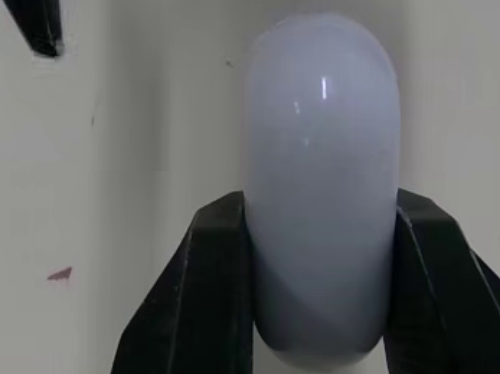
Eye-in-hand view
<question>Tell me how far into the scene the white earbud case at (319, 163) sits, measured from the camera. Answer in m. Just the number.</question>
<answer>0.070</answer>
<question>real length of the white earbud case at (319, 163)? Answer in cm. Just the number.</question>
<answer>4.9</answer>
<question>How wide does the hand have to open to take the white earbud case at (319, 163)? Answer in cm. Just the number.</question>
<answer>2.0</answer>
